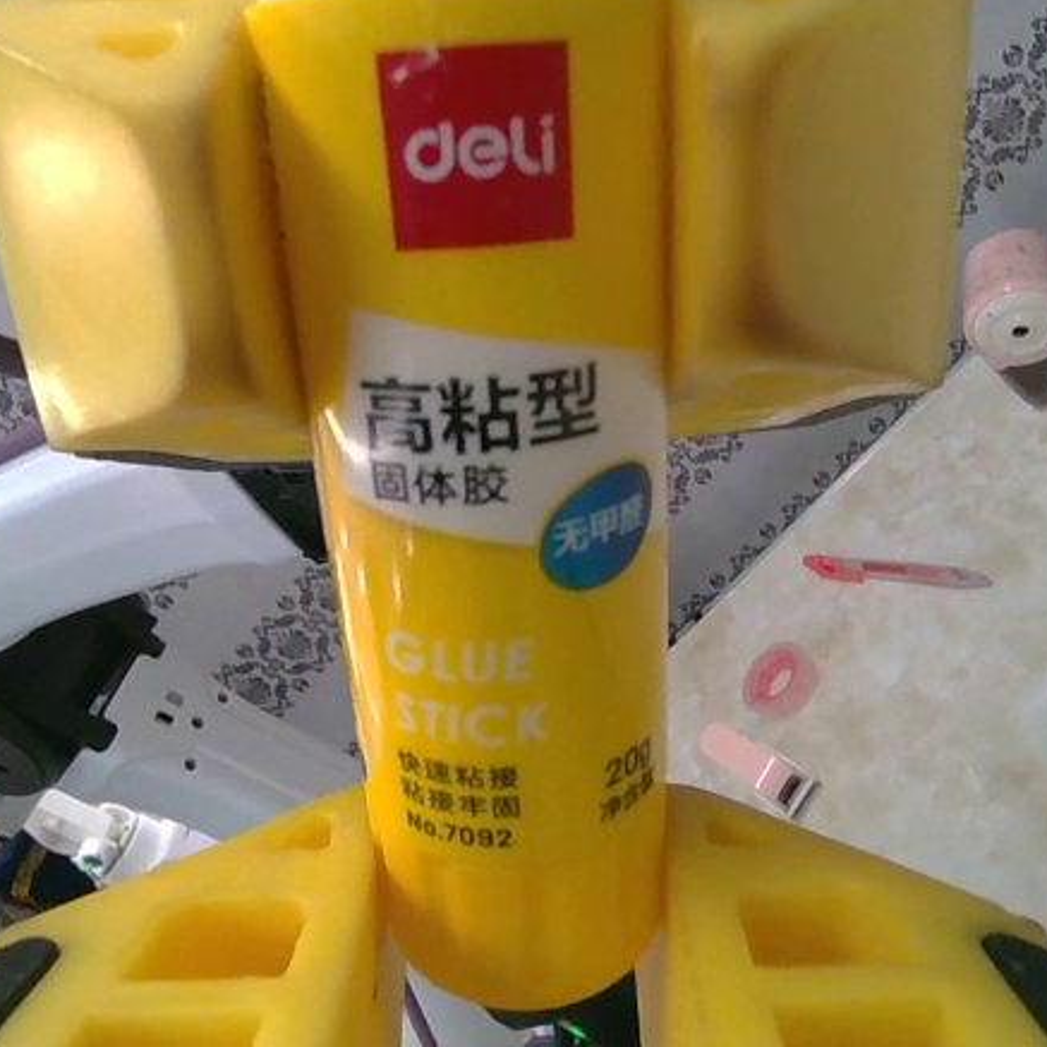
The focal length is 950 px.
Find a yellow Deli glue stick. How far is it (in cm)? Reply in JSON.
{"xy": [461, 53], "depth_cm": 4.9}
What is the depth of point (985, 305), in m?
0.518
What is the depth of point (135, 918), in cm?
6.7
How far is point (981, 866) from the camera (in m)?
0.418
